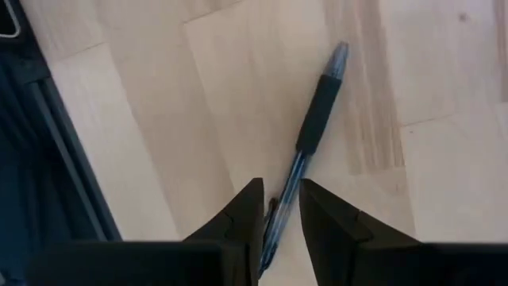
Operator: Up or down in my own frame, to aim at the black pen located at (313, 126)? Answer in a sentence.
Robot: Shift up, then it points at the black pen located at (313, 126).
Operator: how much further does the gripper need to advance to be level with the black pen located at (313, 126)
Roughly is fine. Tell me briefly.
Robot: 3 cm in the pointing direction.
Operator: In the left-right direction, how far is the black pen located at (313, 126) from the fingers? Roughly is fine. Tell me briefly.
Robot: Should be 2 cm to the right.
